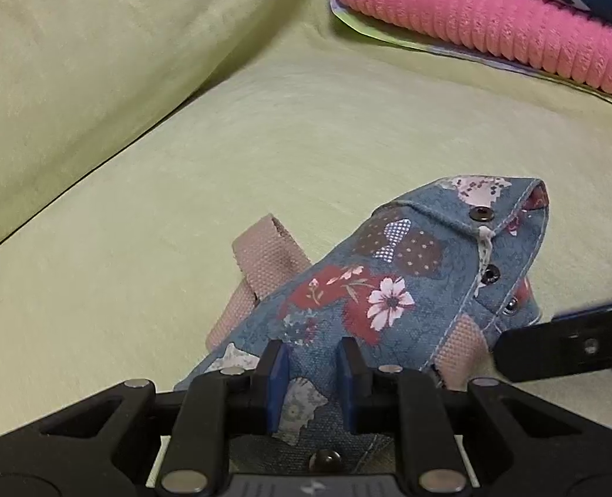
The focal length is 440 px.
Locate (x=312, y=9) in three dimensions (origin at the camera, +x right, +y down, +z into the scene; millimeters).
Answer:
(7, -358, 593)

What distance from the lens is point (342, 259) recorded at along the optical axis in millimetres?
200

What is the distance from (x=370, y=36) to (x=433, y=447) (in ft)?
1.990

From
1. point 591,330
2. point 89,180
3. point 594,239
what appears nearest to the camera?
point 591,330

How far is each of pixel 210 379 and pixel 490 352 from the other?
0.140 metres

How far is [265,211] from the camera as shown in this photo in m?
0.339

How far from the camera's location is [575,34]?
0.368 m

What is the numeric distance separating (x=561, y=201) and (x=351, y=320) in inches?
8.53

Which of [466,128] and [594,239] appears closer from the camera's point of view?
[594,239]

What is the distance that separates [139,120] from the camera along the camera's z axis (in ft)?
1.561

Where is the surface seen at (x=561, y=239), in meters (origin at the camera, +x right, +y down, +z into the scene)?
(0.174, -0.007, 0.265)

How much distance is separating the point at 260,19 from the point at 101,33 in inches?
8.96

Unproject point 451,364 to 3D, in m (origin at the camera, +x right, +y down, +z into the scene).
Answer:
(0.061, 0.048, 0.173)

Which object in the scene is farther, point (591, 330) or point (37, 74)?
point (37, 74)

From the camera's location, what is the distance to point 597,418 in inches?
7.06

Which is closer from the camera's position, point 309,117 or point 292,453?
point 292,453

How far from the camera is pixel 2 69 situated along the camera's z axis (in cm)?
33.2

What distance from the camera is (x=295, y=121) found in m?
0.431

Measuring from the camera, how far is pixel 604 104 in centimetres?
38.6

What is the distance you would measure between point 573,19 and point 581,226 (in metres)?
0.274

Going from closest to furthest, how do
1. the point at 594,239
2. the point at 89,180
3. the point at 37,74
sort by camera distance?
the point at 594,239, the point at 37,74, the point at 89,180

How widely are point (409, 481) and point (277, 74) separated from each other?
0.540 m

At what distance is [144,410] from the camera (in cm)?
8.5
